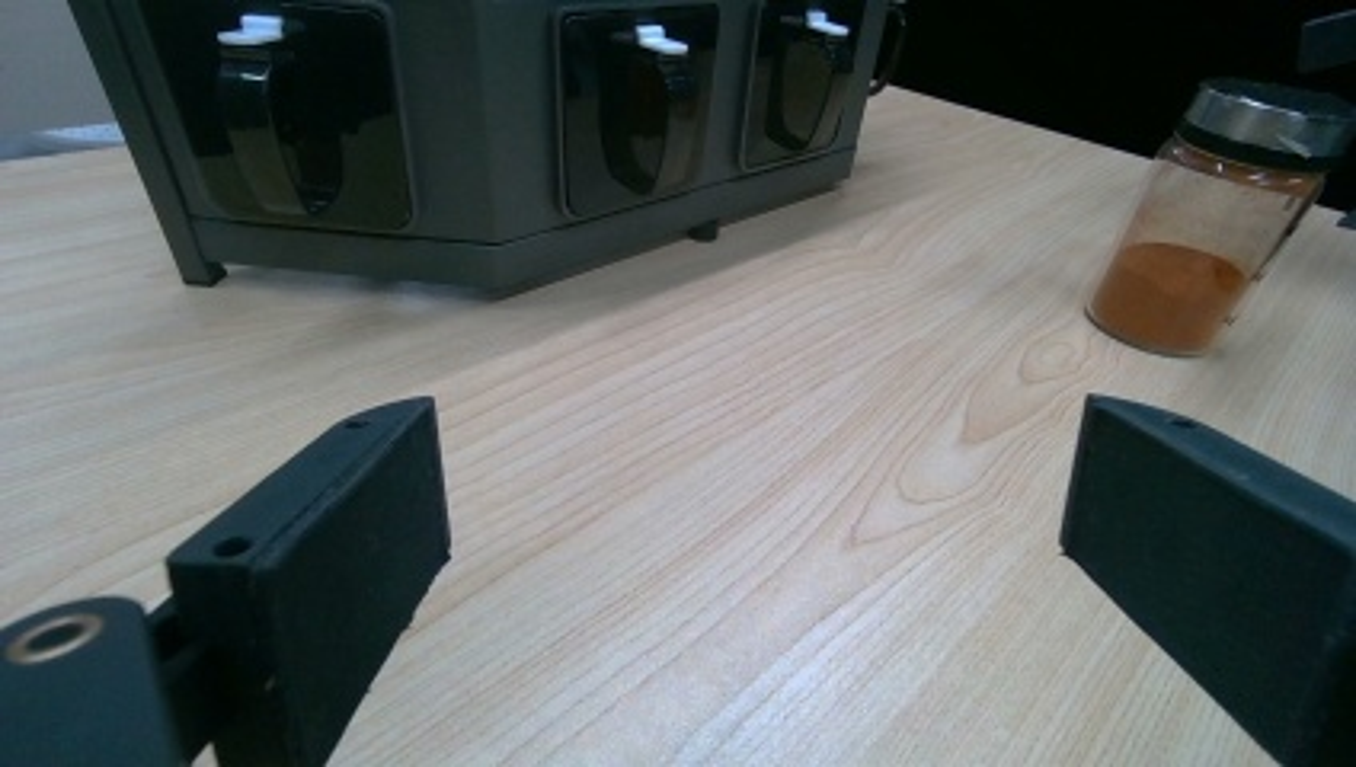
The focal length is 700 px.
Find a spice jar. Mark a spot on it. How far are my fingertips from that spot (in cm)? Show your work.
Where the fingertips would meet: pixel (737, 430), depth ≈ 11.4 cm
Spice jar: pixel (1200, 225), depth ≈ 28.0 cm
Forward = object depth - fingertip depth = 28.0 - 11.4 = 16.6 cm
Right of the fingertips ≈ 20.3 cm
Down from the fingertips ≈ -7.2 cm
Straight-line distance = sqrt(forward^2 + right^2 + down^2) = sqrt(16.6^2 + 20.3^2 + (-7.2)^2) = 27.2 cm
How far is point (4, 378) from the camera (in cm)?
24.9
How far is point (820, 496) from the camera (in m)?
0.229
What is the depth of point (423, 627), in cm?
17.9
